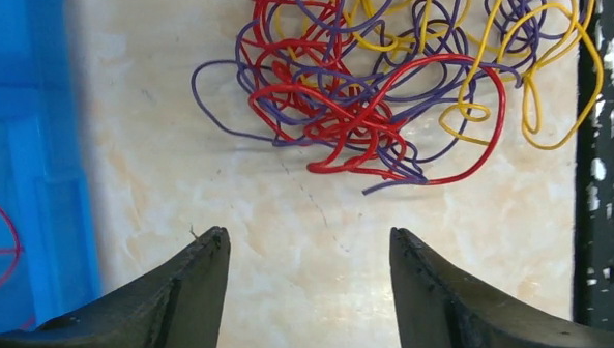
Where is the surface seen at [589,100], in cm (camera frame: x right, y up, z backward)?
(14.7, 3.8, -23.2)

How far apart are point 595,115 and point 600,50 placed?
0.034 m

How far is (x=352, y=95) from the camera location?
0.220m

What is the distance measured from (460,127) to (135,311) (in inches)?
7.99

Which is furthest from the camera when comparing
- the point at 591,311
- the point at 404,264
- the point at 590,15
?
the point at 591,311

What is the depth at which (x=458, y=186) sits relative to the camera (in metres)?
0.246

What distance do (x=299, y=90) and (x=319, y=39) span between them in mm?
43

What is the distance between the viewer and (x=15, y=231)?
9.91 inches

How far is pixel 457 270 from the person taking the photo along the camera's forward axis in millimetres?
105

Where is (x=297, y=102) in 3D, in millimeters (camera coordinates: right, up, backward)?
(-5, 36, -228)

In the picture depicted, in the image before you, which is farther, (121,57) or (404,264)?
(121,57)

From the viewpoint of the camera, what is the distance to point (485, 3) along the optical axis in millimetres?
228

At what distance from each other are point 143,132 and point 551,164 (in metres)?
0.224

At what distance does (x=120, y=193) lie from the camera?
0.824ft

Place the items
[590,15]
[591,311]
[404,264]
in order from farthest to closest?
[591,311] → [590,15] → [404,264]

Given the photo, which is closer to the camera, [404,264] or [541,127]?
[404,264]

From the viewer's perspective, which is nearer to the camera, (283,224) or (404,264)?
(404,264)

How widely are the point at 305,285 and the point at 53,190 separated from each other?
5.47 inches

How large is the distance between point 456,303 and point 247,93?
0.594 feet

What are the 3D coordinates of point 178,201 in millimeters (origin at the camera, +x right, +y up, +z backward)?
(-72, -15, -251)

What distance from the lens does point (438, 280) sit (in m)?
0.097

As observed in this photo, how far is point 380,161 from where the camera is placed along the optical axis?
24.4 cm

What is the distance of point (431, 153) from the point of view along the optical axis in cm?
24.4
